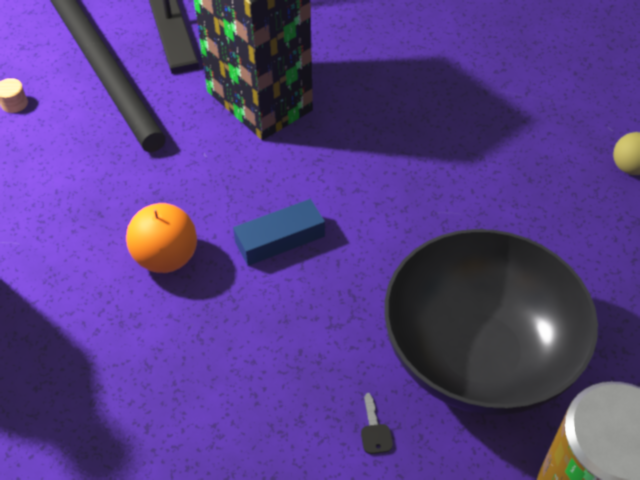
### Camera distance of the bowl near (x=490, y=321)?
~74.0 cm.

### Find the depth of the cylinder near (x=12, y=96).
~88.4 cm.

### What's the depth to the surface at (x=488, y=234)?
~73.2 cm.

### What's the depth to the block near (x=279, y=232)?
~77.7 cm.

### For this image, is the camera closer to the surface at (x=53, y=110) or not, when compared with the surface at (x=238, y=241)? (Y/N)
N.

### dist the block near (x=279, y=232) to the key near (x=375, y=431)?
~19.6 cm.

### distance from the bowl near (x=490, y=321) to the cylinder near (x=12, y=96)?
~51.4 cm.

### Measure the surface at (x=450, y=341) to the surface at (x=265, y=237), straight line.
~18.2 cm.

